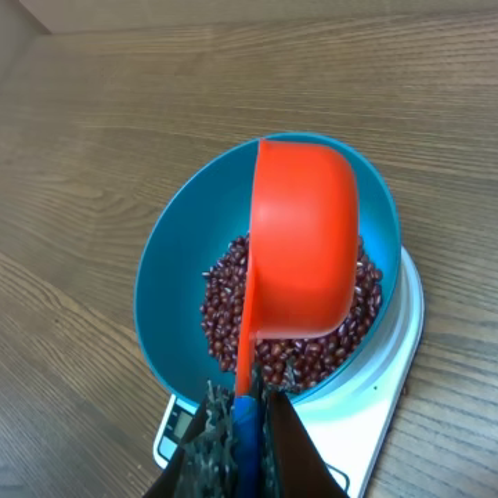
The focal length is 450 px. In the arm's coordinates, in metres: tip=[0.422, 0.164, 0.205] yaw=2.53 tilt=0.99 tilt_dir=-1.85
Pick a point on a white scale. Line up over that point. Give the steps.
White scale: pixel (347, 412)
Where the gripper would land: (419, 458)
Gap right in the picture ~ -0.034 m
Gap up in the picture ~ 0.025 m
Picture right, in the arm's axes = (cos(yaw), sin(yaw)) = (cos(2.53), sin(2.53)) = (-0.819, 0.574)
Picture up, in the arm's axes = (-sin(yaw), cos(yaw)) = (-0.574, -0.819)
Move = gap right * picture right + gap up * picture up = -0.034 * (-0.819, 0.574) + 0.025 * (-0.574, -0.819) = (0.013, -0.040) m
Goal = tip + move = (0.422, 0.164) + (0.013, -0.040) = (0.435, 0.124) m
Distance to move = sqrt(0.013**2 + (-0.040)**2) = 0.042 m
Lined up before moving (within 0.02 m)? 0.042 >= 0.02, so no
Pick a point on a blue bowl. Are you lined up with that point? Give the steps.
Blue bowl: pixel (205, 216)
Where the gripper would land: (419, 458)
Gap right in the picture ~ -0.111 m
Gap up in the picture ~ 0.154 m
Picture right, in the arm's axes = (cos(yaw), sin(yaw)) = (cos(2.53), sin(2.53)) = (-0.819, 0.574)
Picture up, in the arm's axes = (-sin(yaw), cos(yaw)) = (-0.574, -0.819)
Move = gap right * picture right + gap up * picture up = -0.111 * (-0.819, 0.574) + 0.154 * (-0.574, -0.819) = (0.003, -0.190) m
Goal = tip + move = (0.422, 0.164) + (0.003, -0.190) = (0.425, -0.026) m
Distance to move = sqrt(0.003**2 + (-0.190)**2) = 0.190 m
Lined up (within 0.02 m)? 0.190 >= 0.02, so no
